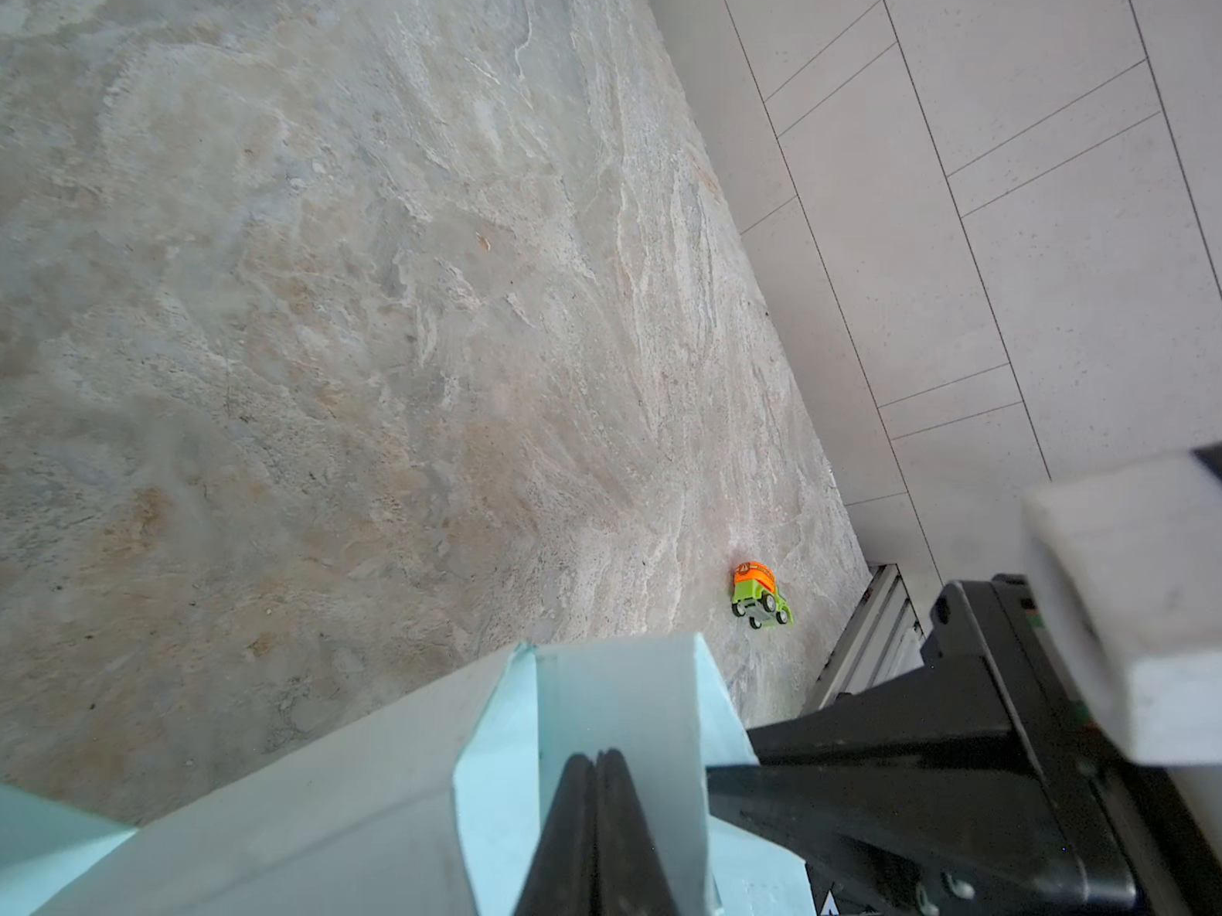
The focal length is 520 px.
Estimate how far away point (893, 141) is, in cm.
50.3
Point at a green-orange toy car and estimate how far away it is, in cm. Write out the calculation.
Position in the image: (760, 600)
Edge pixels: (754, 562), (764, 627)
Span in the image = sqrt((764 - 754)^2 + (627 - 562)^2) = 66 px
Physical span ≈ 5.3 cm
Depth = focal length * physical span / span in the image = 520 * 5.3 / 66 = 41.8 cm
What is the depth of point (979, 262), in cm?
49.1
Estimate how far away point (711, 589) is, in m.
0.40
